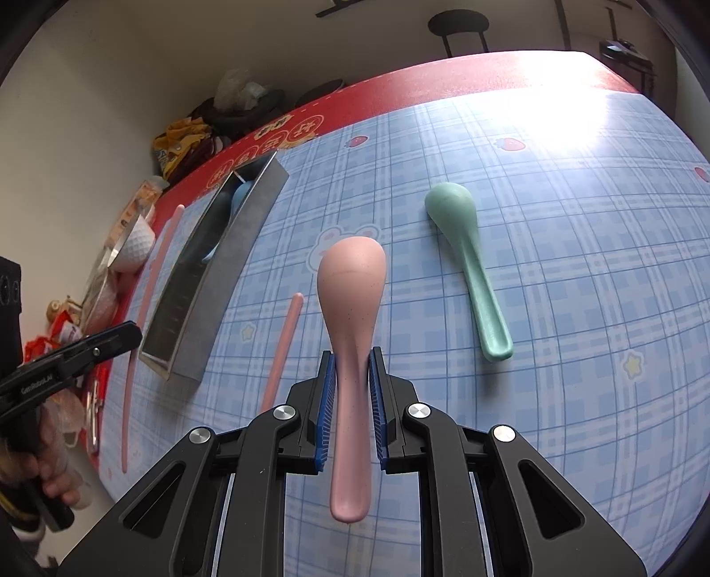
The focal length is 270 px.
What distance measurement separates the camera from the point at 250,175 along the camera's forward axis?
0.343 metres

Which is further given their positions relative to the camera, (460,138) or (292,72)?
(292,72)

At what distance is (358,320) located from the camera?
123 millimetres

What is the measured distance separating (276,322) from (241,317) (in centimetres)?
4.8

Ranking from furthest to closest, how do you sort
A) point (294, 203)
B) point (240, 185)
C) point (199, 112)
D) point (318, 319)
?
point (199, 112), point (240, 185), point (294, 203), point (318, 319)

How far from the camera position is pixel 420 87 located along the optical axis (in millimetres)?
316

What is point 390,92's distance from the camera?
34.6 centimetres

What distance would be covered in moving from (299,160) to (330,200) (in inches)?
5.08

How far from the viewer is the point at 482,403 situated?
0.415 ft

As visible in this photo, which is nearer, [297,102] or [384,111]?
[384,111]

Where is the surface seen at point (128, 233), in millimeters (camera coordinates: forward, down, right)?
(517, -157, -562)

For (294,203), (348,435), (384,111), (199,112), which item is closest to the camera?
(348,435)

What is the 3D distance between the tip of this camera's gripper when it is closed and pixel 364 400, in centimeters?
1.8

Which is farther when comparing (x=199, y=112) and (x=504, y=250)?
(x=199, y=112)

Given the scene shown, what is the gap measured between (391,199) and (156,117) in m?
1.299

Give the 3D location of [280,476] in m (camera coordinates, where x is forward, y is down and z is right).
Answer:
(0.061, 0.050, -0.019)

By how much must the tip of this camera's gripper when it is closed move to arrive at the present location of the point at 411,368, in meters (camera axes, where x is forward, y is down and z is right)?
(0.025, 0.007, 0.035)

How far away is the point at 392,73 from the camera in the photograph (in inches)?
15.38

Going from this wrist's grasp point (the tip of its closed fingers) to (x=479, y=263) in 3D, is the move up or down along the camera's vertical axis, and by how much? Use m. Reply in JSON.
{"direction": "up", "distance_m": 0.056}

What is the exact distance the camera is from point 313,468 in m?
0.063

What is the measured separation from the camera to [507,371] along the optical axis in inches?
5.03

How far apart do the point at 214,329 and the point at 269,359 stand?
0.083 metres

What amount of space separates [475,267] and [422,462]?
126 mm

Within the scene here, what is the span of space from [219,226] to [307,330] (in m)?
0.228

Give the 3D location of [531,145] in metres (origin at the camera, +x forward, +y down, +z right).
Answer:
(0.184, -0.138, 0.168)

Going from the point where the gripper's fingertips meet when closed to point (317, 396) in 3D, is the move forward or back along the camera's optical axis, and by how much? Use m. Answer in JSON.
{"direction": "back", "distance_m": 0.041}

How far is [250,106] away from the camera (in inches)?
34.17
